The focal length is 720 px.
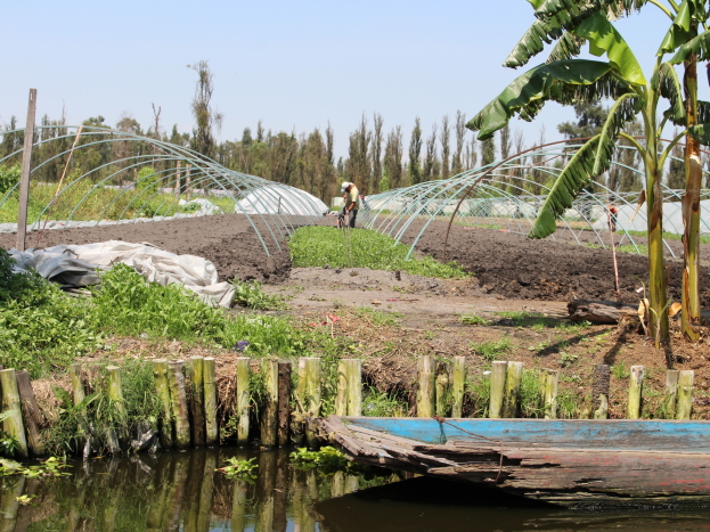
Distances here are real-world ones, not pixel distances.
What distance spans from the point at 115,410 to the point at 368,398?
2.09 meters

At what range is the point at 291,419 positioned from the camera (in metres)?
5.99

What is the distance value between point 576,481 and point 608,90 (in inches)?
200

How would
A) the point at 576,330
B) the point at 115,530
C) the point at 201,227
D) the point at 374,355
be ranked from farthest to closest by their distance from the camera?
the point at 201,227, the point at 576,330, the point at 374,355, the point at 115,530

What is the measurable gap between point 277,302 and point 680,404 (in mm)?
5050

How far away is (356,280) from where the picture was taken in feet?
40.1

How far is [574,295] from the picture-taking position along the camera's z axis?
11.7m

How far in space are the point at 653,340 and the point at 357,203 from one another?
1524 centimetres

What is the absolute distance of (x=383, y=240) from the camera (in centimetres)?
1895

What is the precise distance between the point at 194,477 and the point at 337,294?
5693mm

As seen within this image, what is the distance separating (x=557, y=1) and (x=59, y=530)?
628 centimetres

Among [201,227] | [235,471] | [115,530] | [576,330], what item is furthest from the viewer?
[201,227]

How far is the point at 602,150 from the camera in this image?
706 centimetres

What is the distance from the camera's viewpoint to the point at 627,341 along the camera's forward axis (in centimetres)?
768

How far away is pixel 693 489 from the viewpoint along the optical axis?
4.80 m

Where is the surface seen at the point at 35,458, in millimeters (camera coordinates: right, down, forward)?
(-2405, 1452, 5467)

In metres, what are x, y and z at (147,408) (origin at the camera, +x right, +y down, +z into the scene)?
(-1.64, 1.12, 5.72)

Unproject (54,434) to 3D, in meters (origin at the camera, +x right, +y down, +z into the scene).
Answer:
(-2.27, 1.27, 5.47)

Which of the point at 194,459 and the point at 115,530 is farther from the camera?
the point at 194,459

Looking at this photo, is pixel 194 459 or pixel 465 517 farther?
pixel 194 459

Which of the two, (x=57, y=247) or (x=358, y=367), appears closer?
(x=358, y=367)

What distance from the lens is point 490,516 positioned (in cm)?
489

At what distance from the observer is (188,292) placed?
828 centimetres
